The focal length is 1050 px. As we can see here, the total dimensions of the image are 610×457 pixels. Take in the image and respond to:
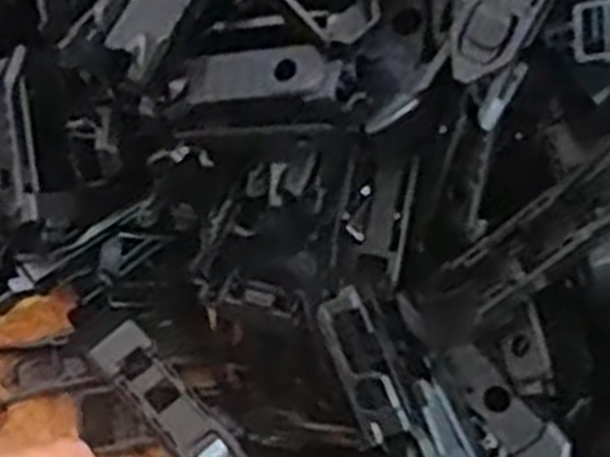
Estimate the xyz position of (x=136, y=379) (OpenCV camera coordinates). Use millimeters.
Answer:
(-46, 41, 281)

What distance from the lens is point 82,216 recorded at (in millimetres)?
286

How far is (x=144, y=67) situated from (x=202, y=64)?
0.045 ft

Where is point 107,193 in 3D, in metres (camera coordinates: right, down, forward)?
(-0.054, -0.009, 0.286)

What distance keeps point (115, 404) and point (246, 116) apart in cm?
9.8

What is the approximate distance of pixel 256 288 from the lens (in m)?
0.259

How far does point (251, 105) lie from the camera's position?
0.247m

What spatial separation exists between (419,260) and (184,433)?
0.078 meters

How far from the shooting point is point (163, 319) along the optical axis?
1.037ft

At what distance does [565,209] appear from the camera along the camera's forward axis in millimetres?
266

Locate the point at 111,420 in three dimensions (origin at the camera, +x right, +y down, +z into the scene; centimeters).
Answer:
(-5.6, 5.5, 29.5)

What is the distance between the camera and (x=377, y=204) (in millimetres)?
288

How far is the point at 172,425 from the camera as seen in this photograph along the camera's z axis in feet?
0.918

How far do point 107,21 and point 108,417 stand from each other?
114 millimetres

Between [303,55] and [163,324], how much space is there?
10.9 cm

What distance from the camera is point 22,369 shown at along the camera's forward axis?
0.302 meters

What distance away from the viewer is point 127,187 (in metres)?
0.287
